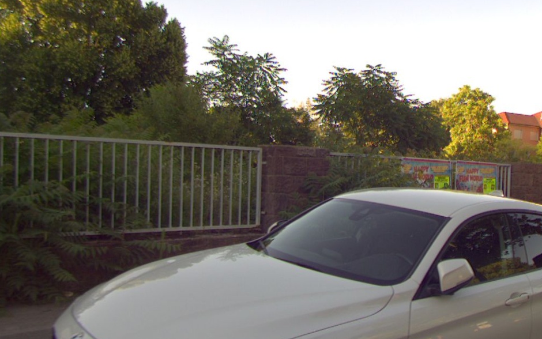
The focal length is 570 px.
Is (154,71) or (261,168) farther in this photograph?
(154,71)

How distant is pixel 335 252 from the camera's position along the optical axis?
176 inches

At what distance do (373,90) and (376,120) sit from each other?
48.6 inches

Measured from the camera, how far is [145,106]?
540 inches

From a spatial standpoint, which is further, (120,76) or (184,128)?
(120,76)

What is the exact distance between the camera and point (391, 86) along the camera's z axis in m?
21.8

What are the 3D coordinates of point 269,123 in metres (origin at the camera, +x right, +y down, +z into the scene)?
(0.01, -1.74, 22.92)

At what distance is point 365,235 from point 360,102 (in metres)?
17.5

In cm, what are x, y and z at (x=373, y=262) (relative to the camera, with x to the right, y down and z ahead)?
(82, 71, 443)

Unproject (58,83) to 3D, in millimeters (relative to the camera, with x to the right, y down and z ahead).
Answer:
(-16313, -6387, 46824)

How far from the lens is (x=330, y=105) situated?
21.4m

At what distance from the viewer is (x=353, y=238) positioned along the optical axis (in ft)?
15.2

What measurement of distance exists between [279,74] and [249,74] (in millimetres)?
1995

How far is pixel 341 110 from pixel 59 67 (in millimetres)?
31760

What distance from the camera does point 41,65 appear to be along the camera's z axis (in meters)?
46.0

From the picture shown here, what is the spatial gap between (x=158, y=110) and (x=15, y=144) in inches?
267

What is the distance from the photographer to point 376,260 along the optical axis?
4.55 m

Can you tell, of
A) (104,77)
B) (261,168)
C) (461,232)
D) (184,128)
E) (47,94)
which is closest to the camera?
(461,232)

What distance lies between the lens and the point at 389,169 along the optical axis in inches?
341

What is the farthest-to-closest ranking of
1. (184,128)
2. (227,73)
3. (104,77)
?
1. (104,77)
2. (227,73)
3. (184,128)

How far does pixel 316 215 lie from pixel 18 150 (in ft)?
16.7

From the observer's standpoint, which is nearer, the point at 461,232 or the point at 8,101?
the point at 461,232

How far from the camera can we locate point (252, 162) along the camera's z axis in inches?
315
